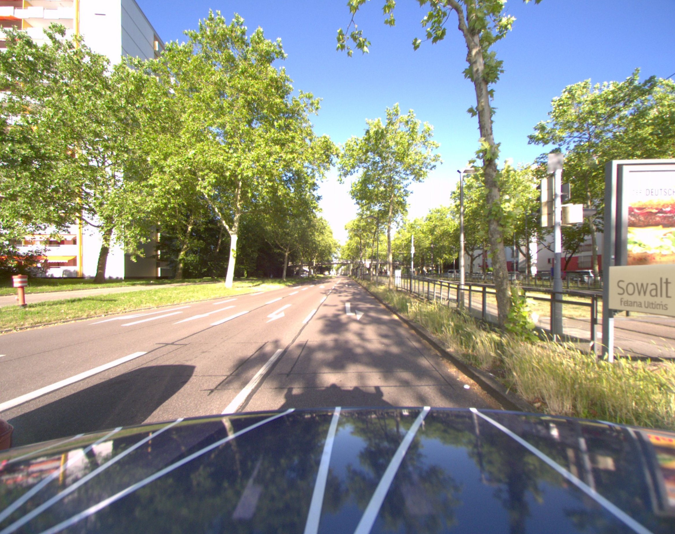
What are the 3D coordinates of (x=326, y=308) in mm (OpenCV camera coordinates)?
(-552, 1977, 12428)

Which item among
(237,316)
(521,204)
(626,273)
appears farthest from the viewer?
(237,316)

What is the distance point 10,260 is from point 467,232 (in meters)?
42.8

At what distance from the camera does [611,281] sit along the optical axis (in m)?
3.23

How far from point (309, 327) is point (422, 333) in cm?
344

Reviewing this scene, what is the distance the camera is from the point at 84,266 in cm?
3455

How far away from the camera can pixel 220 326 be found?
8843mm

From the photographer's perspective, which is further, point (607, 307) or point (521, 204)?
point (521, 204)

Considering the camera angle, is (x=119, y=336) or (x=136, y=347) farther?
(x=119, y=336)

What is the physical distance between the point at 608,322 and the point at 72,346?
10640 mm

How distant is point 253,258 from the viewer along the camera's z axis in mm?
52836

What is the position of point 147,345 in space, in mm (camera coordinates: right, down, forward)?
(-4856, 2007, 6632)

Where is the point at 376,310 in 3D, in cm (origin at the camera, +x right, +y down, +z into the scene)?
(164, 187, 1122)

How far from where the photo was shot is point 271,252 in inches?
2326

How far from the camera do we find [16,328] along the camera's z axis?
8066mm

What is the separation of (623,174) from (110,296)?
19372mm

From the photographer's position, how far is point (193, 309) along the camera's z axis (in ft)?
43.2

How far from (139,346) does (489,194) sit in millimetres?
8382

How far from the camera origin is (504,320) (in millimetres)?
4098

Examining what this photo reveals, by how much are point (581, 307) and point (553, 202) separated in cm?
305

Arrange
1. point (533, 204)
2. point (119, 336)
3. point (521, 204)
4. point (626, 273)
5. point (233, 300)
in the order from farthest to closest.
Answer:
point (533, 204), point (233, 300), point (119, 336), point (521, 204), point (626, 273)

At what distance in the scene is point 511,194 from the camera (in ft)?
13.9

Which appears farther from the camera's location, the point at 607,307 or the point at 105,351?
the point at 105,351
